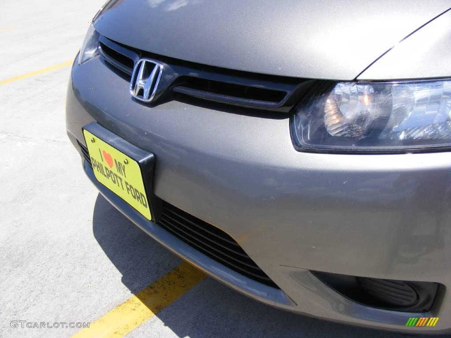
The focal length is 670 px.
The depth of the black fog light bezel seen at (382, 292) is 1.40 meters.
The camera sees the yellow license plate seen at (118, 173) at a depth of 1.61 meters.
